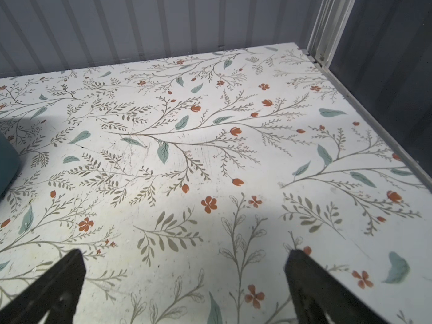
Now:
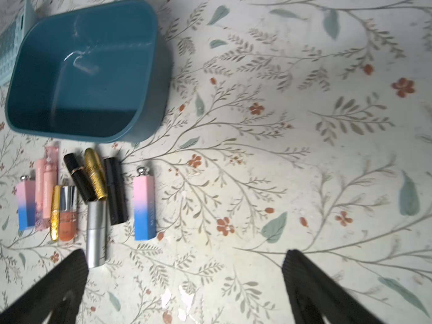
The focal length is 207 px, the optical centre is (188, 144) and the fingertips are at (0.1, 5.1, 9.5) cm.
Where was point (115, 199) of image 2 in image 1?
out of view
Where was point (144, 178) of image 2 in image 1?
out of view
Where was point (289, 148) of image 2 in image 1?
[106, 272]
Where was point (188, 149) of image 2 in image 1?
out of view
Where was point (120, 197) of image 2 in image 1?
out of view
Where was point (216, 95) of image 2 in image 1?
[50, 209]
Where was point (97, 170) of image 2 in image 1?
out of view
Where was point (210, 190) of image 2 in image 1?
out of view
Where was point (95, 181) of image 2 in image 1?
out of view
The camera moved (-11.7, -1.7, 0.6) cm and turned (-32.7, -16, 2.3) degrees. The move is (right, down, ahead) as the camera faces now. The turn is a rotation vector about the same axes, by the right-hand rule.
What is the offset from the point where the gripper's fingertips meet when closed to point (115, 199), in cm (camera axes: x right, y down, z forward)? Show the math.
Same point in image 1: out of view, so can't triangulate
Estimated depth ≈ 26.6 cm
Right of the camera ≈ -9.4 cm
Down from the camera ≈ 6.6 cm
From the fingertips = (right, down, depth) − fingertips = (-9.4, 6.6, 26.6) − (0.1, 5.1, 9.5) = (-9.5, 1.5, 17.1) cm
Is that point where the fingertips would close? no
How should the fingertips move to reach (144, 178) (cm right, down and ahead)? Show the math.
Same point in image 1: out of view, so can't triangulate
Estimated depth ≈ 25.3 cm
Right of the camera ≈ -5.4 cm
Down from the camera ≈ 3.9 cm
From the fingertips = (right, down, depth) − fingertips = (-5.4, 3.9, 25.3) − (0.1, 5.1, 9.5) = (-5.5, -1.2, 15.8) cm
Is that point where the fingertips would close? no
